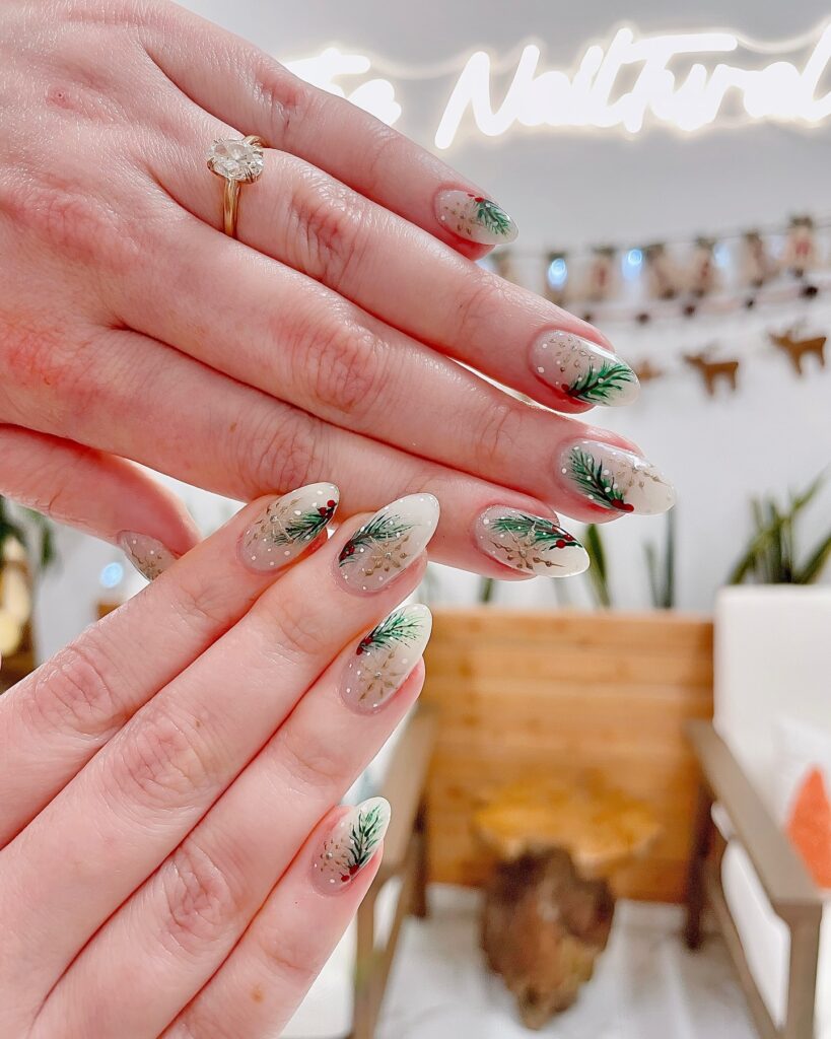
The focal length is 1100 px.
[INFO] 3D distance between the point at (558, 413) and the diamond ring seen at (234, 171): 6.3cm
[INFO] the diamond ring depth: 16.7cm
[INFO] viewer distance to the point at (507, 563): 17.1cm
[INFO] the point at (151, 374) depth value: 16.9cm
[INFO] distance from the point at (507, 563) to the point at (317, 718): 3.8cm
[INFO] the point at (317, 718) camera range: 16.7cm
